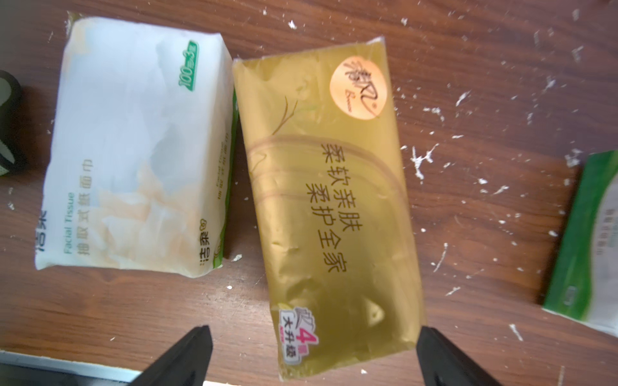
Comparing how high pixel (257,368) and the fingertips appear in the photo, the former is lower.
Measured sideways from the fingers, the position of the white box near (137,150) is 0.09 metres to the left.
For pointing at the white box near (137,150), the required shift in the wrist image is up.
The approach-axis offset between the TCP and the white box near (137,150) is 0.05 metres.
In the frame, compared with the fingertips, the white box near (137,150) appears higher.
